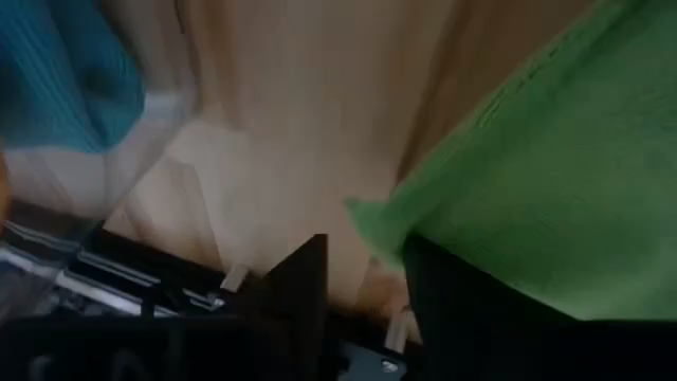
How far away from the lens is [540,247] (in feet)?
0.39

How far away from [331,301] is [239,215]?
7.9cm

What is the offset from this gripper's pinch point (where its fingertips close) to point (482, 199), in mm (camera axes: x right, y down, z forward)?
(37, -17, 3)

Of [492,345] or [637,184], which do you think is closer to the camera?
[492,345]

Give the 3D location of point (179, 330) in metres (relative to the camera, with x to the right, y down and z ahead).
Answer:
(-0.016, 0.014, 0.034)

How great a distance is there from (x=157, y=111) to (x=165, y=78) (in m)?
0.02

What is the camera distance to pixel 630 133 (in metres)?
0.09

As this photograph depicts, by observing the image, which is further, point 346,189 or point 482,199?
point 346,189

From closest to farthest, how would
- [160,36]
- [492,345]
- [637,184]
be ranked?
[492,345] < [637,184] < [160,36]

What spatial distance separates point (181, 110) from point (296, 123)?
0.168 ft

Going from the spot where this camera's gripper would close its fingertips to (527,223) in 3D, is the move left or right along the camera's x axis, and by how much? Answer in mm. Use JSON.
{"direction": "right", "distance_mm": 52}

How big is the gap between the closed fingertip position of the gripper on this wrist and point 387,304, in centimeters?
9.5

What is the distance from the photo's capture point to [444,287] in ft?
0.26

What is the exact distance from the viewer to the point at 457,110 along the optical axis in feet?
0.34

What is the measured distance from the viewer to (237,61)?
0.12m

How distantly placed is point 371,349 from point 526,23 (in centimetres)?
17.0

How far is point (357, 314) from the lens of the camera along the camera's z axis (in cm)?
21.1

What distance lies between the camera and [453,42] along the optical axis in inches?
3.56

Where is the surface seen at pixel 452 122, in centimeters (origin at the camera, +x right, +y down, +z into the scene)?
(3.4, -2.2, 10.6)

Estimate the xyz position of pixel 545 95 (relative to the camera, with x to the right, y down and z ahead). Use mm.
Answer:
(53, -26, 89)

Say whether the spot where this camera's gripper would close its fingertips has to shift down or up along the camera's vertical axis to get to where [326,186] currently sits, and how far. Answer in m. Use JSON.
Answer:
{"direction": "up", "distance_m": 0.022}

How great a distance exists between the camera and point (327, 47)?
0.10 m

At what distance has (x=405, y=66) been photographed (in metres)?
0.10

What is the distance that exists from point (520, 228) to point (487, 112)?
0.04m

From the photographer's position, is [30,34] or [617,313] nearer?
[30,34]

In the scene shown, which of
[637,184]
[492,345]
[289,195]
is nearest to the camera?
[492,345]

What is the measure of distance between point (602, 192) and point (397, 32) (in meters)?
0.08
